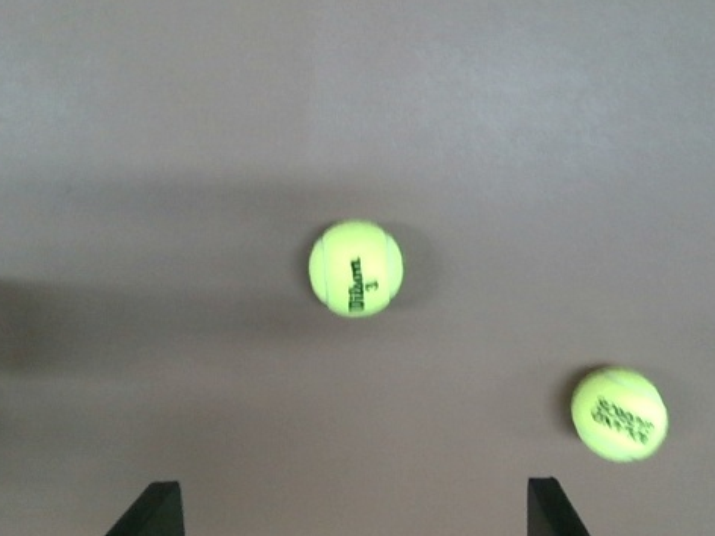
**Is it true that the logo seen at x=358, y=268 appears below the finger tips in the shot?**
No.

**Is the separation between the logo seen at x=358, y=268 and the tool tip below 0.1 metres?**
No.

